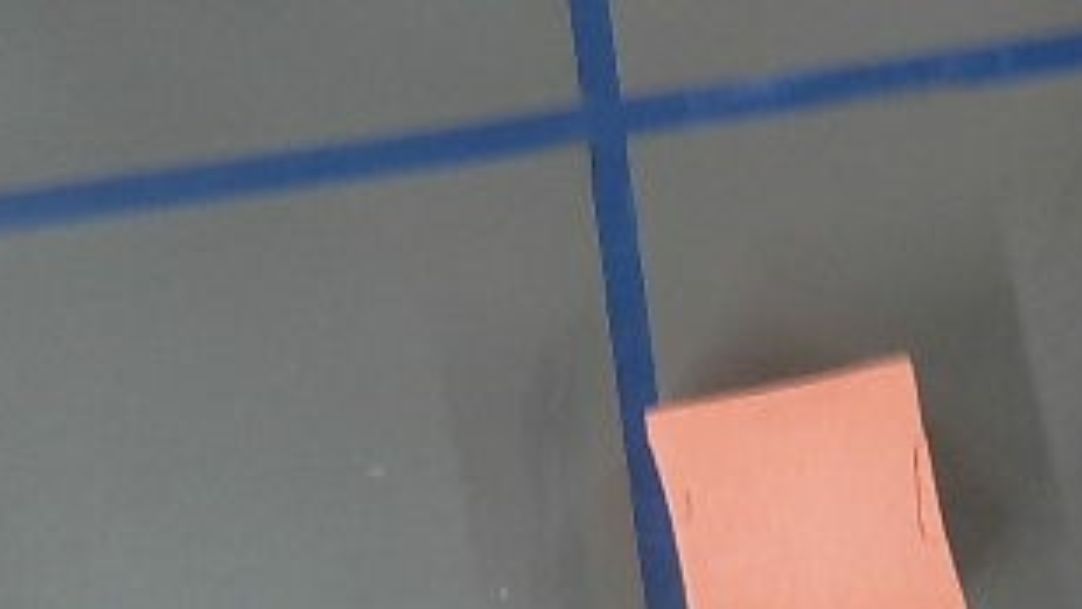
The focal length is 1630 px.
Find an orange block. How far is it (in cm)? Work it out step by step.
Position in the image: (803, 502)
Edges: (681, 555), (935, 502)
Size in pixels = √((935 − 681)² + (555 − 502)²) = 259 px
True size ≈ 5.6 cm
Distance = focal length × true size / size in pixels = 1630 × 5.6 / 259 = 35.2 cm
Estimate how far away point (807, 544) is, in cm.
35.2
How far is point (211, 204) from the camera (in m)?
0.409
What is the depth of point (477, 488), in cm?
40.8
